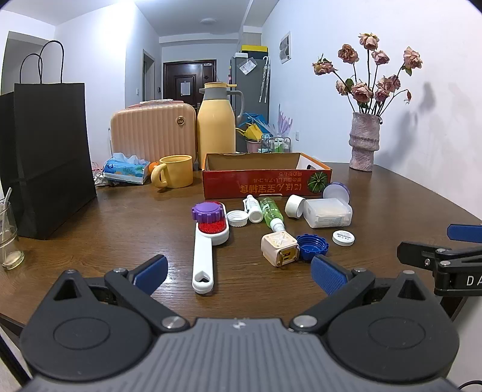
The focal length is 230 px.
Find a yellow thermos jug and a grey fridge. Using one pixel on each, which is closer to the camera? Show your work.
Yellow thermos jug: at (216, 120), depth ≈ 72.7 cm
Grey fridge: at (249, 90), depth ≈ 304.4 cm
Compare the depths: 72.7 < 304.4
Closer: yellow thermos jug
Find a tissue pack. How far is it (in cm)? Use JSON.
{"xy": [126, 168], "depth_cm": 61.6}
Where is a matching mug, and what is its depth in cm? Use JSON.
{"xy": [176, 171], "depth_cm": 59.9}
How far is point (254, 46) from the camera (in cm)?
289.6
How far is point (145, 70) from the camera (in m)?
3.469
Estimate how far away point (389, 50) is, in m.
0.735
